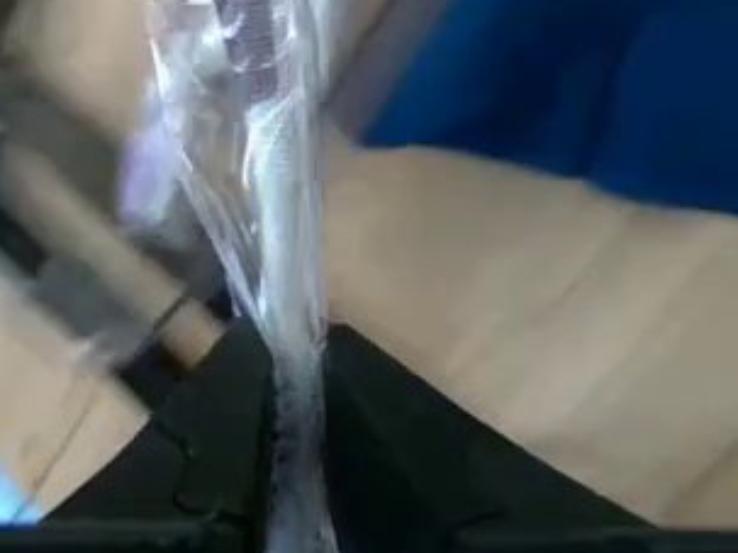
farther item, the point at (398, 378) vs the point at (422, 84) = the point at (422, 84)
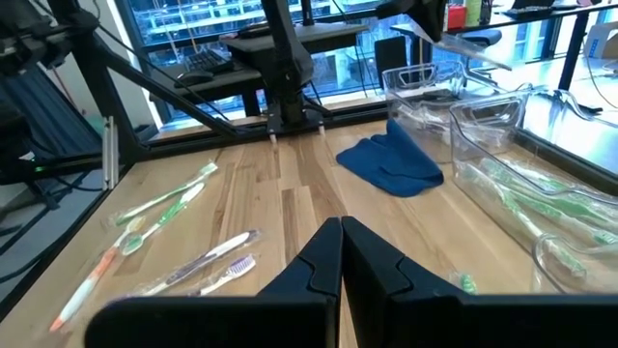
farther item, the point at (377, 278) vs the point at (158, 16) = the point at (158, 16)
